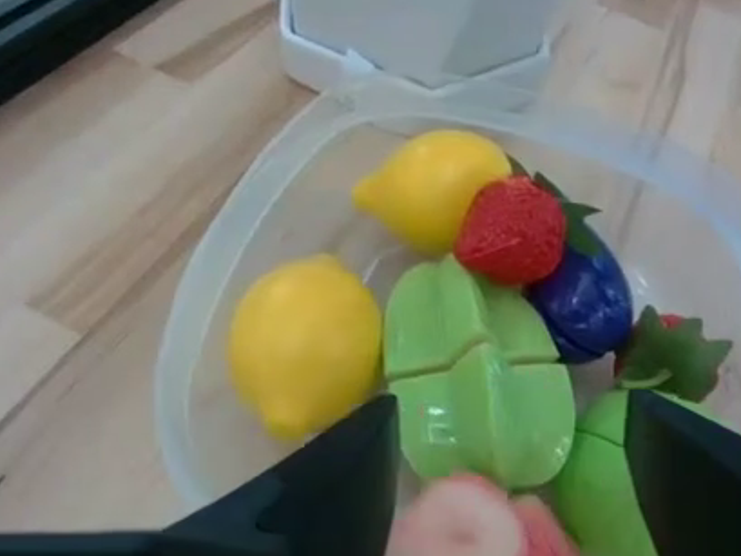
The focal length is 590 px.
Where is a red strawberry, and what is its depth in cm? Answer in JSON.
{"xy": [511, 238], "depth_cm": 16.1}
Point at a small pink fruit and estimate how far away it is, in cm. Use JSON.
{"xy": [459, 547], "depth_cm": 12.5}
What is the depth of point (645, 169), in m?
0.207
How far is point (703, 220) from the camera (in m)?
0.206
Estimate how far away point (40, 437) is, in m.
0.168
